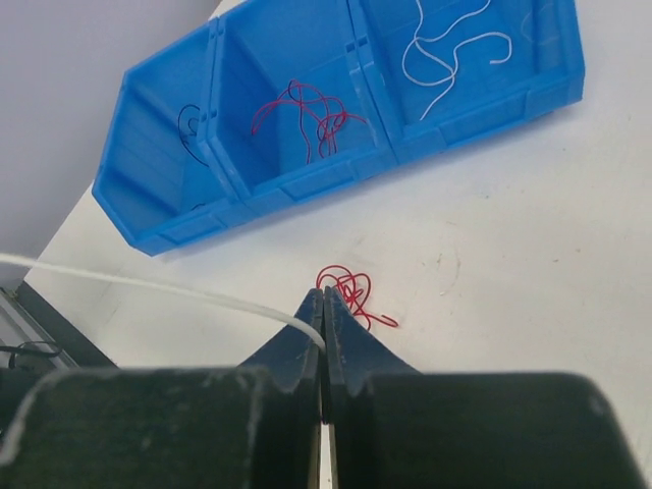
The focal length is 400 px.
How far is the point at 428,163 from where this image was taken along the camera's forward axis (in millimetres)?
380

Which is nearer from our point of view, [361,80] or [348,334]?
[348,334]

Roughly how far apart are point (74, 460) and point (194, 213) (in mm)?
404

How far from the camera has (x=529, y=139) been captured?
0.345 m

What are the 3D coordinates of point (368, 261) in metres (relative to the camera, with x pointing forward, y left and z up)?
(0.362, -0.037, -0.010)

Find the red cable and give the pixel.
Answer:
(349, 295)

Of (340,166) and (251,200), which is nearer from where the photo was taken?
(340,166)

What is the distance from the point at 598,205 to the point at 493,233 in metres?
0.077

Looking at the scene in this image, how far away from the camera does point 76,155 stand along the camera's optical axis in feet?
2.273

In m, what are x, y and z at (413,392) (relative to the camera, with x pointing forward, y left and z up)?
(0.032, -0.007, -0.012)

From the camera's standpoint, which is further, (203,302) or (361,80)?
(203,302)

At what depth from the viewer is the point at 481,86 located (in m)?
0.387

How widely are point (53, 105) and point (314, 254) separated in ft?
1.844

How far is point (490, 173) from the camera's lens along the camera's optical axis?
347 millimetres

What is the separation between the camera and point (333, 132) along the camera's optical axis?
45.0cm

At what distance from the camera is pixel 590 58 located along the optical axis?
0.355 meters

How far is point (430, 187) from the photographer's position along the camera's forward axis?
367 mm

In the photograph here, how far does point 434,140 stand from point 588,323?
7.13 inches
